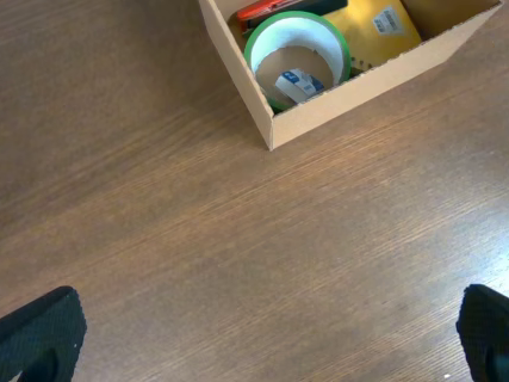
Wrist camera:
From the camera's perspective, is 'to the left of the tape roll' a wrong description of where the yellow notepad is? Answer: yes
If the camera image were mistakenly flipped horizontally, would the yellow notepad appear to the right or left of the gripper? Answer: left
